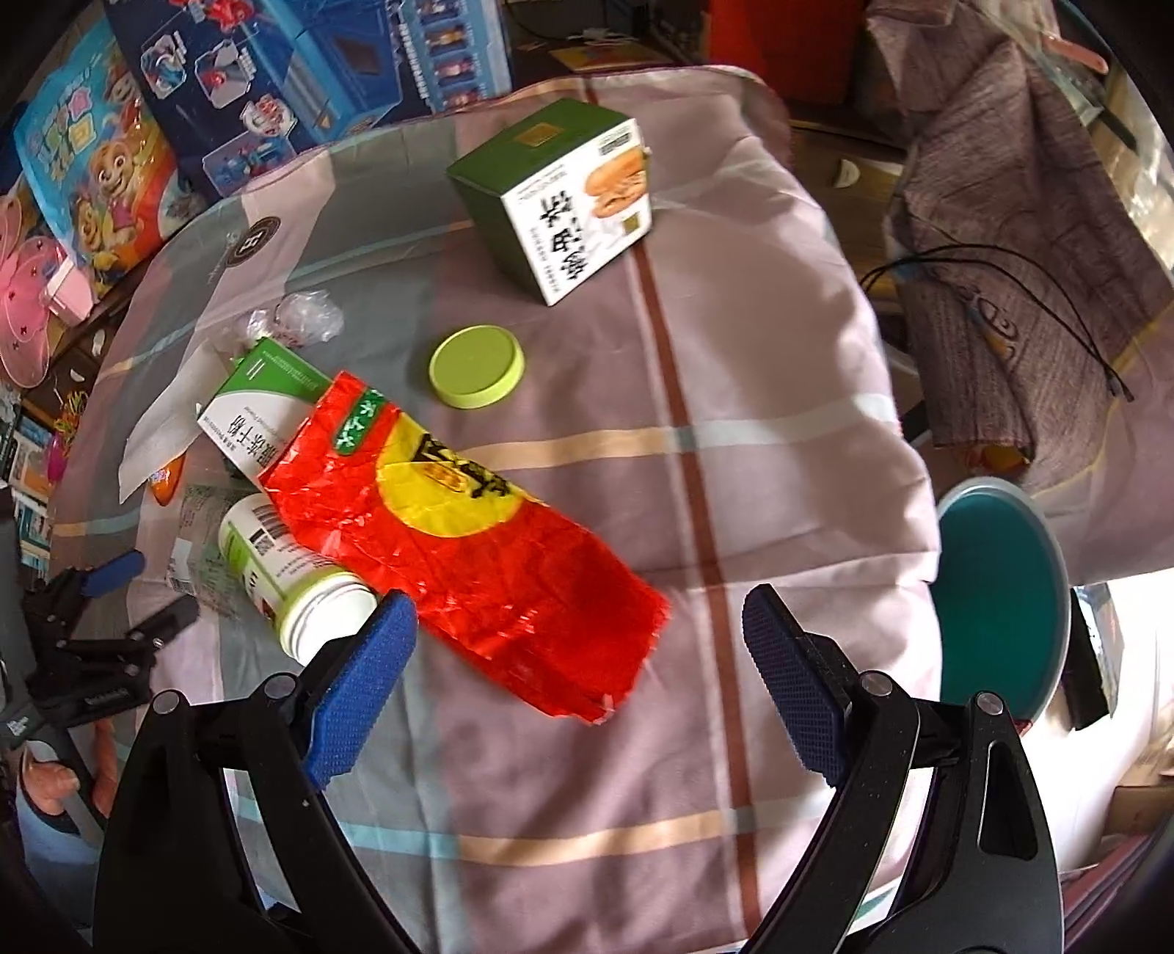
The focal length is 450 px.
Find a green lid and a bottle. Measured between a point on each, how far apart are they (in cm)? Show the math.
Green lid: pixel (478, 365), depth: about 25.2 cm
Bottle: pixel (294, 573), depth: about 17.2 cm
Difference across the image: about 12.9 cm
Depth difference = 25.2 - 17.2 = 8.0 cm
Total distance = sqrt(difference across the image^2 + depth difference^2) = sqrt(12.9^2 + 8.0^2) = 15.2 cm
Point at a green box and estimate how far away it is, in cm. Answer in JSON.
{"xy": [558, 199], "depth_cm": 21.2}
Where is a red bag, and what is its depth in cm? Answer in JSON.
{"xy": [470, 529], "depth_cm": 20.4}
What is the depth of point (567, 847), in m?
0.16
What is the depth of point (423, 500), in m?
0.20
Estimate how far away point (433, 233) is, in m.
0.32
